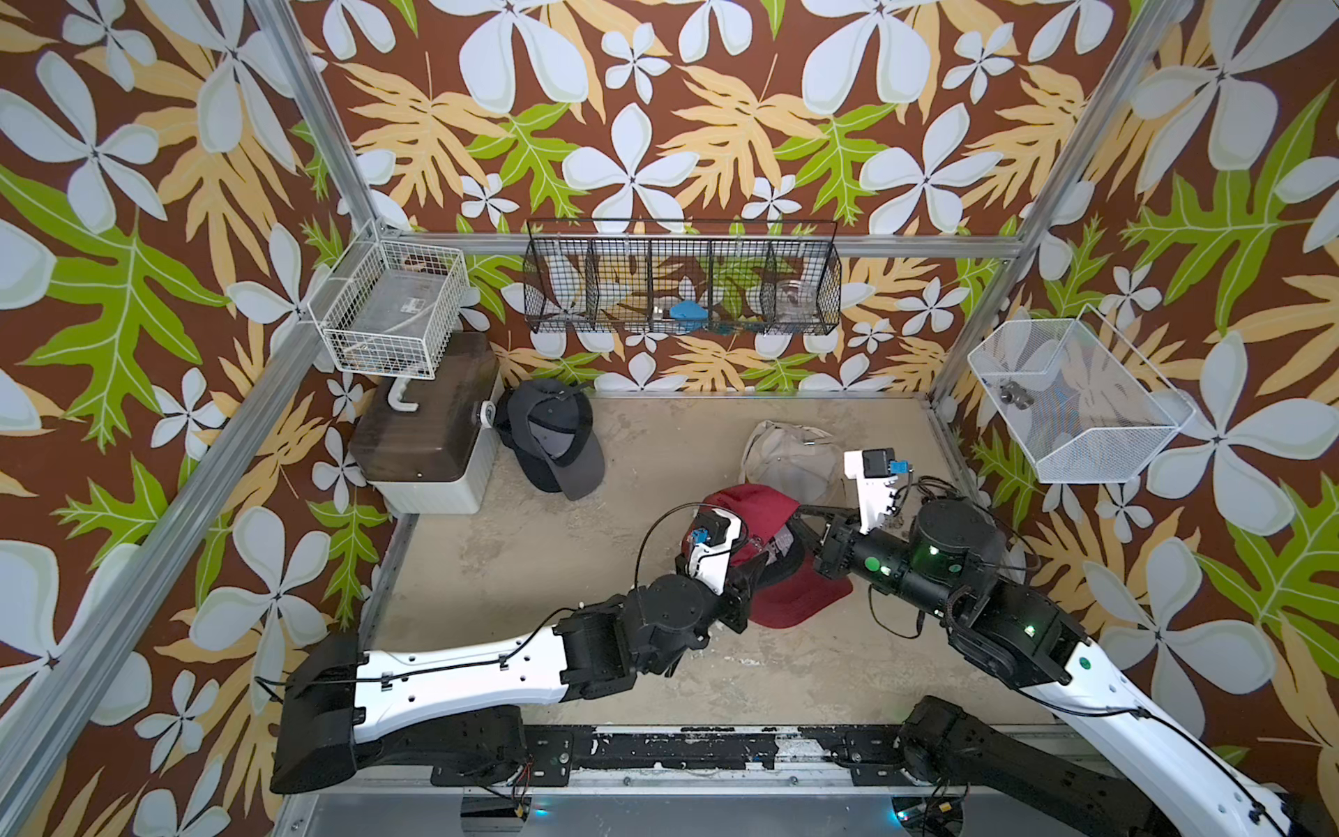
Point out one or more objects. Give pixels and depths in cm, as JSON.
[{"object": "black base rail", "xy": [876, 756], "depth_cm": 75.7}, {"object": "white box with brown lid", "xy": [420, 444], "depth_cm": 93.5}]
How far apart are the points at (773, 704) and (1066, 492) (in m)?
0.608
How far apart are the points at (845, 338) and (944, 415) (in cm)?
34.9
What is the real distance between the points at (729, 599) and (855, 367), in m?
0.824
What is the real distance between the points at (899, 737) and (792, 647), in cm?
21.0
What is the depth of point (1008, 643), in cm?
44.1
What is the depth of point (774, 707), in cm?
80.8
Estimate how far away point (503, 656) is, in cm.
48.0
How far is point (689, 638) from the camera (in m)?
0.474
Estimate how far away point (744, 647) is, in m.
0.865
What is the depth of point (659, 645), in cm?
50.3
